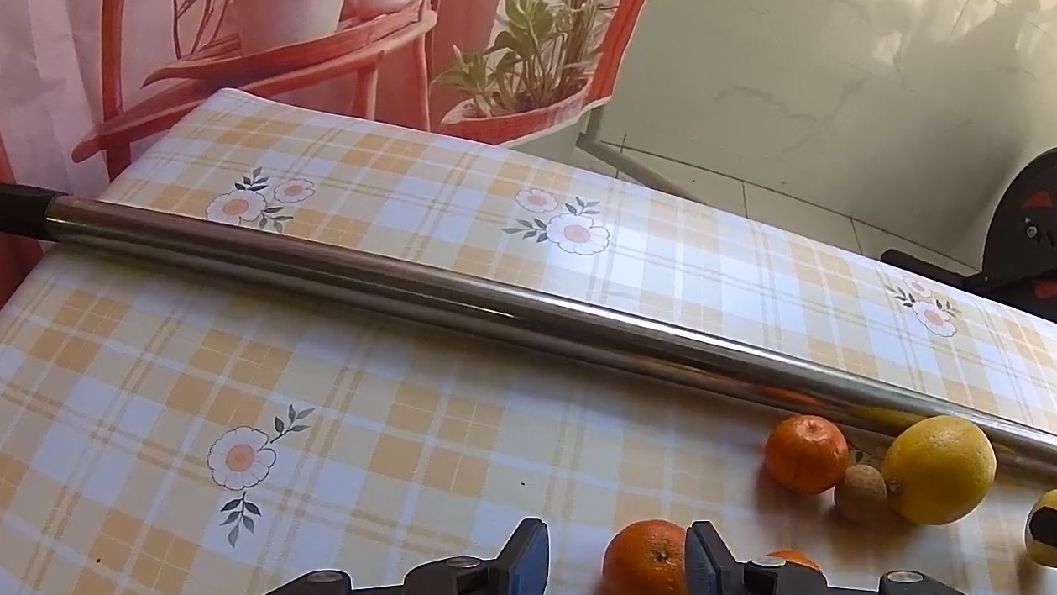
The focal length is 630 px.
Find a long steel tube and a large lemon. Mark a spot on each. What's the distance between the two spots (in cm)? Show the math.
Long steel tube: pixel (389, 286), depth ≈ 28.5 cm
Large lemon: pixel (939, 468), depth ≈ 26.9 cm
Gap in the image plane ≈ 27.7 cm
Depth gap = 28.5 − 26.9 = 1.6 cm
Total distance = √(gap in the image plane² + depth gap²) = √(27.7² + 1.6²) = 27.7 cm
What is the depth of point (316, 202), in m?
0.340
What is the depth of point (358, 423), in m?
0.260
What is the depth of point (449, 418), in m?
0.273
